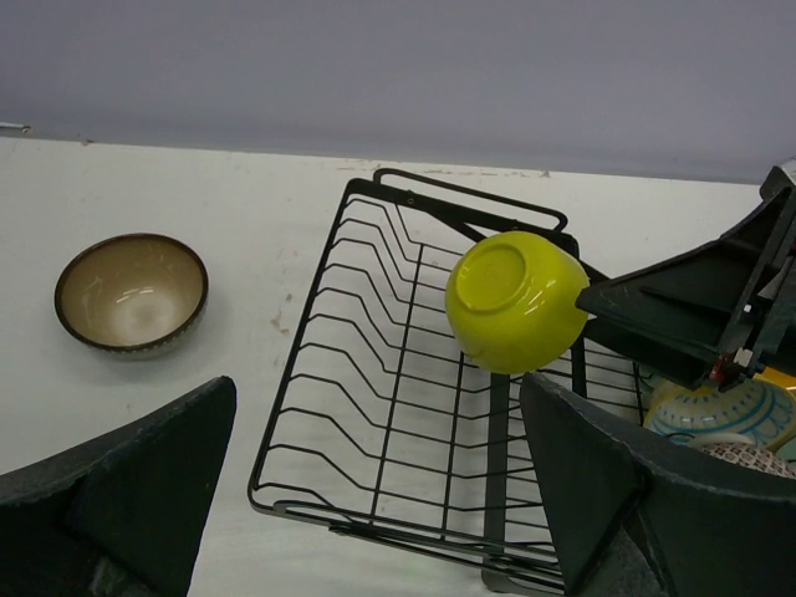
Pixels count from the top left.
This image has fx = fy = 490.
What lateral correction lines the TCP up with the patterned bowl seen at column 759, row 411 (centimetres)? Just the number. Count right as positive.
+29.1

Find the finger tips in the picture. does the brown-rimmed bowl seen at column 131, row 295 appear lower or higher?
Higher.

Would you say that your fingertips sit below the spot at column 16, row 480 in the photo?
No.

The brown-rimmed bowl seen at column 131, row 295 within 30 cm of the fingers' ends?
No.

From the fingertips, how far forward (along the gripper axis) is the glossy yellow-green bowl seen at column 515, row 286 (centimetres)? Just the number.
14.2

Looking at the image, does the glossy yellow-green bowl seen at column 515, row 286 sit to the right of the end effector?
Yes.

